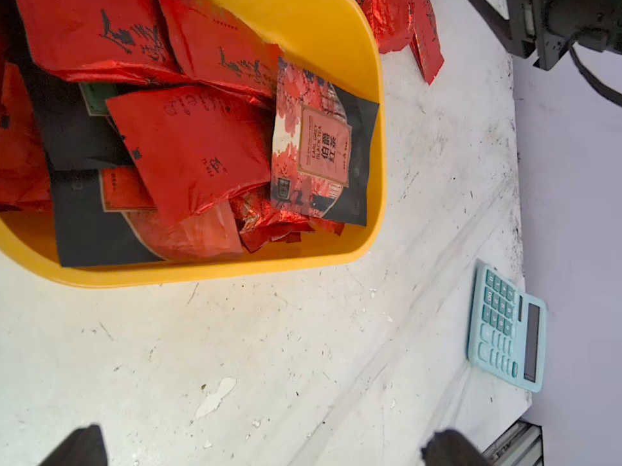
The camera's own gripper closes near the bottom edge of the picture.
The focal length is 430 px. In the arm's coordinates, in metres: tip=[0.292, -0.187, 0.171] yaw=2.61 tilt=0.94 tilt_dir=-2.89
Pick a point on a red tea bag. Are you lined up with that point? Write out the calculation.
Red tea bag: at (86, 3)
Where the gripper would land if lowered vertically: (42, 358)
Error right in the picture ~ -0.015 m (measured in the arm's xy plane; from this camera angle, the point appears right of the landing spot)
Error up in the picture ~ 0.132 m
Picture right, in the arm's axes = (cos(yaw), sin(yaw)) = (cos(2.61), sin(2.61)) = (-0.862, 0.507)
Picture up, in the arm's axes = (-sin(yaw), cos(yaw)) = (-0.507, -0.862)
Move = error right * picture right + error up * picture up = -0.015 * (-0.862, 0.507) + 0.132 * (-0.507, -0.862) = (-0.054, -0.121) m
New position = tip + move = (0.292, -0.187) + (-0.054, -0.121) = (0.238, -0.308) m
Distance to move = sqrt((-0.054)**2 + (-0.121)**2) = 0.133 m
Lined up (within 0.02 m)? 0.133 >= 0.02, so no
